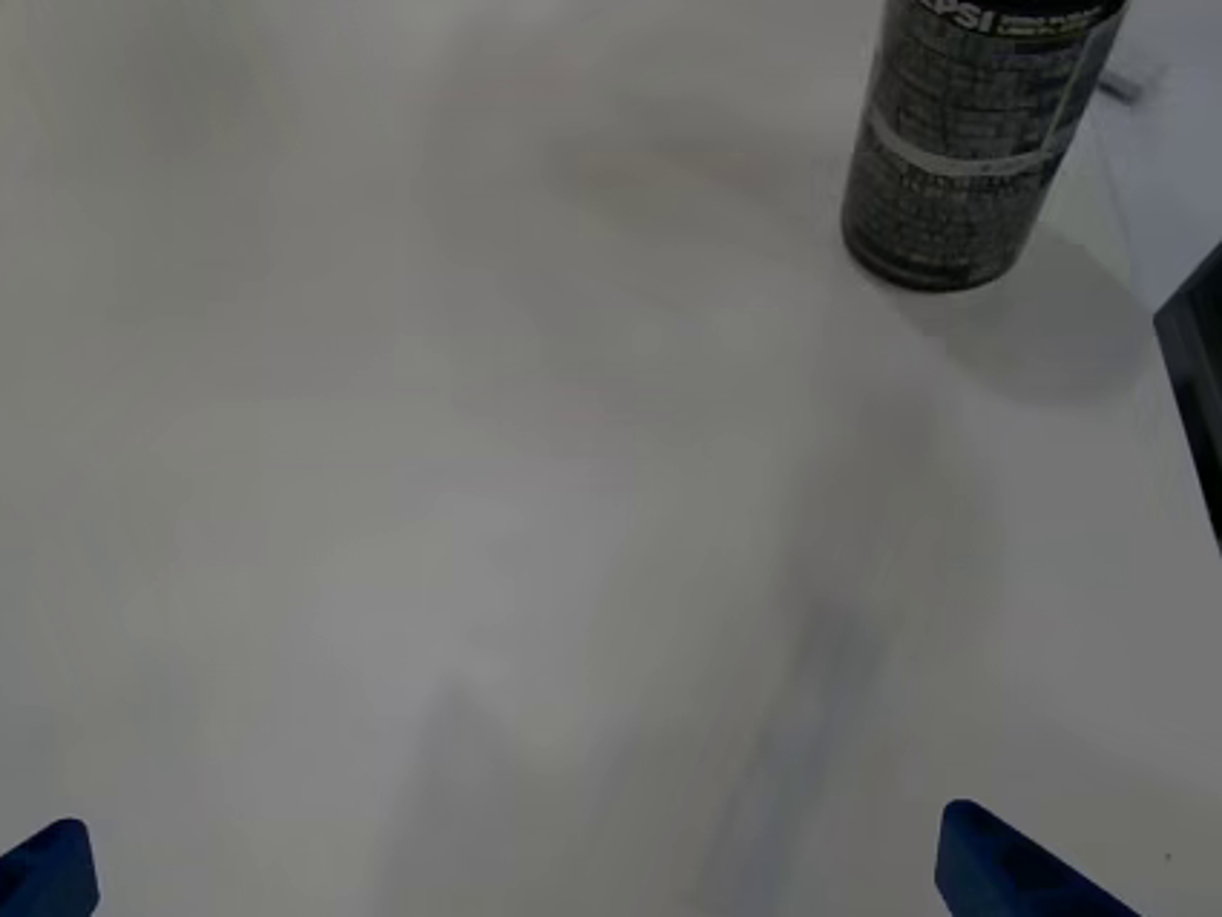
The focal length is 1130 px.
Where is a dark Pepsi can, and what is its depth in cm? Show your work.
Position in the image: (996, 64)
Opposite edges: (883, 13), (1092, 96)
Apparent size = √((1092 - 883)² + (96 - 13)²) = 225 px
True size ≈ 5.2 cm
Distance from the camera = focal length · true size / apparent size = 1130 · 5.2 / 225 = 26.1 cm
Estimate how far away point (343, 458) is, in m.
0.31
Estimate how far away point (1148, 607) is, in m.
0.27
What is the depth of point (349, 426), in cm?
31.7
